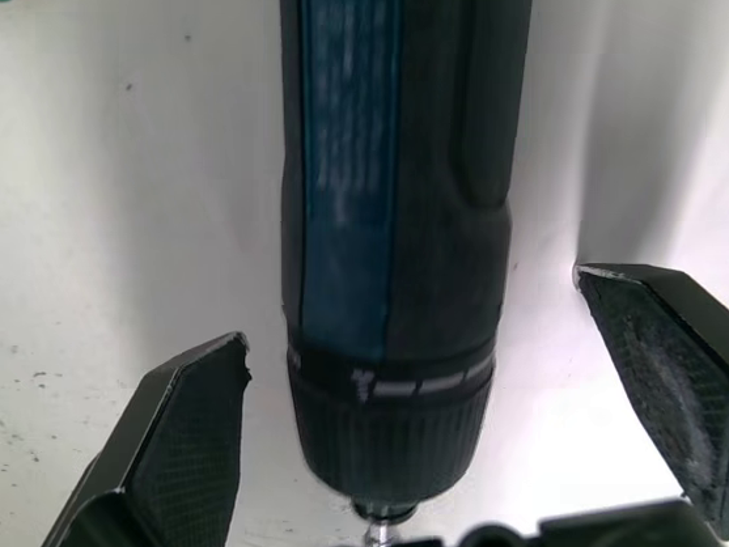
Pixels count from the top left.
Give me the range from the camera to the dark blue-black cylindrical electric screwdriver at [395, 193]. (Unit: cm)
7 cm
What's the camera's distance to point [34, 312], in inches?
5 in
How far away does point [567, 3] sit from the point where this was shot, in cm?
9 cm
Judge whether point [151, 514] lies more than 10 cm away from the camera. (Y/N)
N
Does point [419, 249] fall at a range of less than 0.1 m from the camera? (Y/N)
Y
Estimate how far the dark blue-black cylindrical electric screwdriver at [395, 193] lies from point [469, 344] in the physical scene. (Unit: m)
0.03 m
